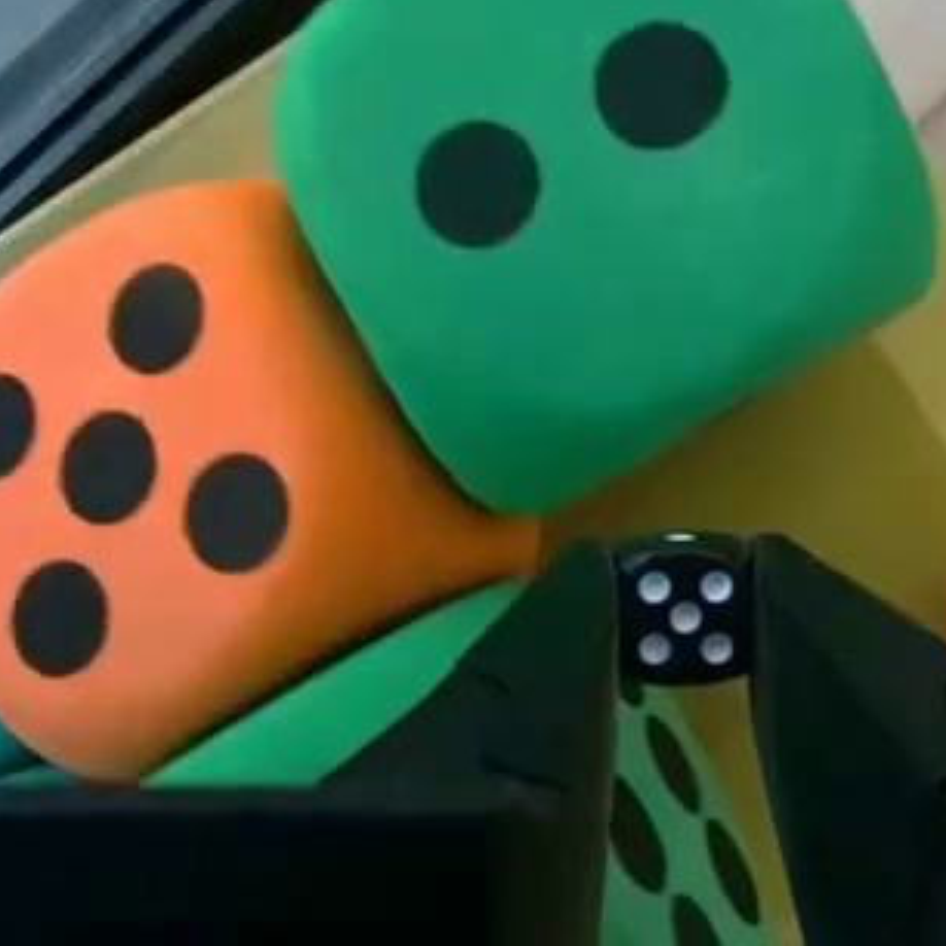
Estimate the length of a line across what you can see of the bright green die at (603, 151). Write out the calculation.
Actual span ≈ 7.5 cm
Edge pixels: (345, 305), (847, 7)
Apparent span = √((847 − 345)² + (305 − 7)²) = 584 px
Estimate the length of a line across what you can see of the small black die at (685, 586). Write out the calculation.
Actual span ≈ 1.5 cm
Edge pixels: (683, 532), (689, 683)
Apparent span = √((689 − 683)² + (683 − 532)²) = 151 px
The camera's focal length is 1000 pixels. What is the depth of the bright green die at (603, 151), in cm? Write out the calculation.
Depth = focal length × actual span / apparent span = 1000 × 7.5 / 584 = 12.8 cm
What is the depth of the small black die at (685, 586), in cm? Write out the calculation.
Depth = focal length × actual span / apparent span = 1000 × 1.5 / 151 = 9.9 cm
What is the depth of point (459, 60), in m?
0.13
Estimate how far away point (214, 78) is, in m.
0.27
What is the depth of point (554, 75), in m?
0.13
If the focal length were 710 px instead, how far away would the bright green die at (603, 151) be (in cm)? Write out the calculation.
Depth = focal length × actual span / apparent span = 710 × 7.5 / 584 = 9.1 cm
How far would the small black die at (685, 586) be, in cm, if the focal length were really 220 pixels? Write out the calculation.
Depth = focal length × actual span / apparent span = 220 × 1.5 / 151 = 2.2 cm
